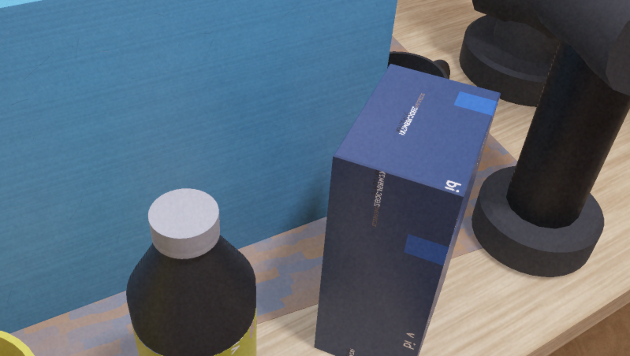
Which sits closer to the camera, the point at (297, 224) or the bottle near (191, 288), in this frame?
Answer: the bottle near (191, 288)
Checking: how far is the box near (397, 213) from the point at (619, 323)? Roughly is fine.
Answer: 612 mm
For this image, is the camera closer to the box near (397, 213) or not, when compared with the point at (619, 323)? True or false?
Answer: true
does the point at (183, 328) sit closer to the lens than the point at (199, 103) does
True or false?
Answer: true
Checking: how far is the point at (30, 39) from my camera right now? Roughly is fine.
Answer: 308 mm
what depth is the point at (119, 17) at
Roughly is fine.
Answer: 324 mm
